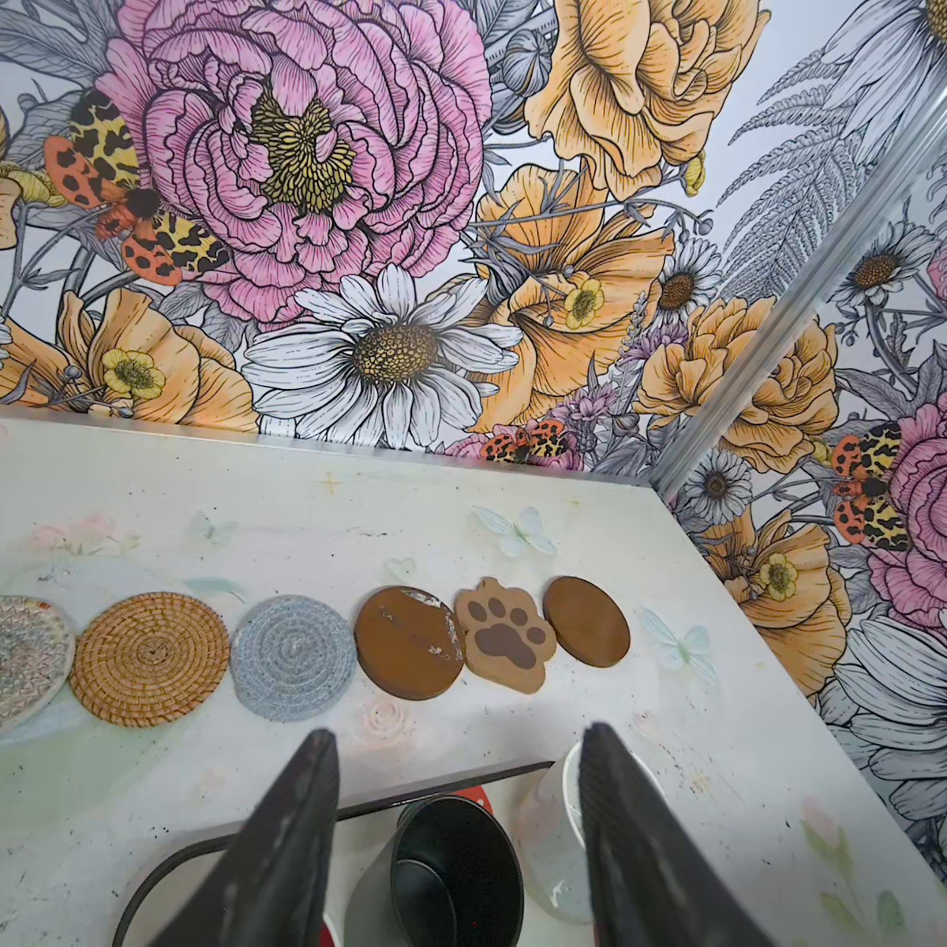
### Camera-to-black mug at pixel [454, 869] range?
approx. 35.6 centimetres

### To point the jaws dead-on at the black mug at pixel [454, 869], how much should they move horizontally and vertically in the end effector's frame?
left: 0.3 centimetres, down: 30.3 centimetres

